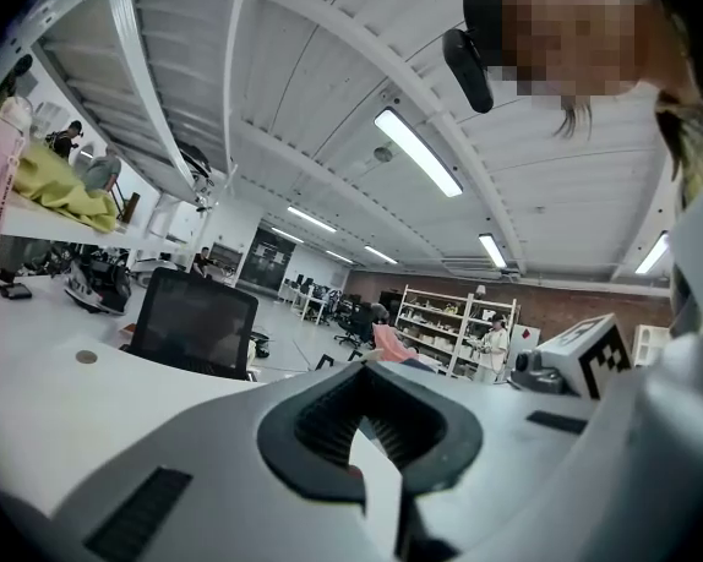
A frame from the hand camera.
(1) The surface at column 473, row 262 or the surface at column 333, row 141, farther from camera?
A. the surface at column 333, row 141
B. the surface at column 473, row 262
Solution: B
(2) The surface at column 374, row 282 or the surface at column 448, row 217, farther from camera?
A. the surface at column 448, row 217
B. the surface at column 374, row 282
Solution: B
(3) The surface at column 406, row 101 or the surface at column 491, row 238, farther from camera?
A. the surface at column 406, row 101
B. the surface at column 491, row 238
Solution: B
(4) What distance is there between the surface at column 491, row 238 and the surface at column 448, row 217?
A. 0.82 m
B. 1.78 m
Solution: A
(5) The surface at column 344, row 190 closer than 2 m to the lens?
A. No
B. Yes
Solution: A
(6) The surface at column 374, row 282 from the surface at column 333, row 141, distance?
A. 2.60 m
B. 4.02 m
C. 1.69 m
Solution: B
